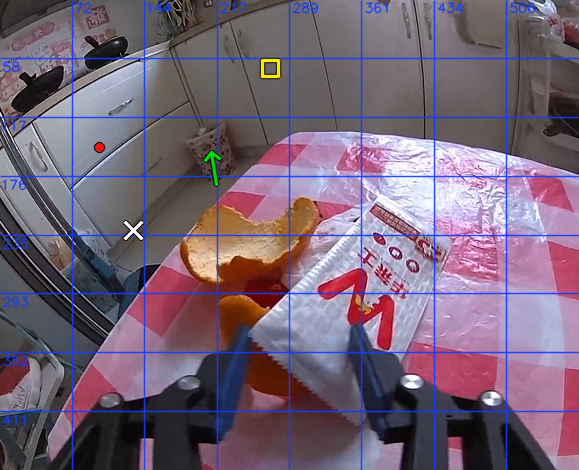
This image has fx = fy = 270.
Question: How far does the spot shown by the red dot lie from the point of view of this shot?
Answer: 89.0 cm

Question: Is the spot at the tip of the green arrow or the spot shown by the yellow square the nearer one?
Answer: the spot shown by the yellow square

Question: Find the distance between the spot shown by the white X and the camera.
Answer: 112.0 cm

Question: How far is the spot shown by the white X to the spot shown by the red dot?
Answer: 42.0 cm

